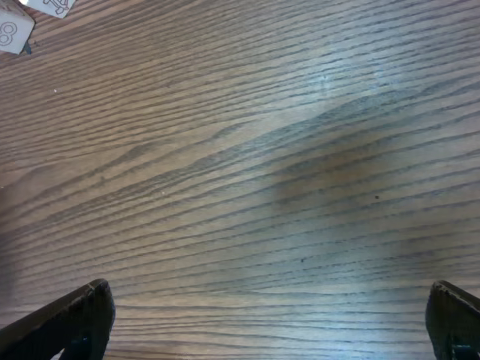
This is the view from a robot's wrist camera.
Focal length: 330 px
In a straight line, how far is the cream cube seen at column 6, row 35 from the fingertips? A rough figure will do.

Roughly 286 mm

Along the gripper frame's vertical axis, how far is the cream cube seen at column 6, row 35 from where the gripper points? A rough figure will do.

69 mm up

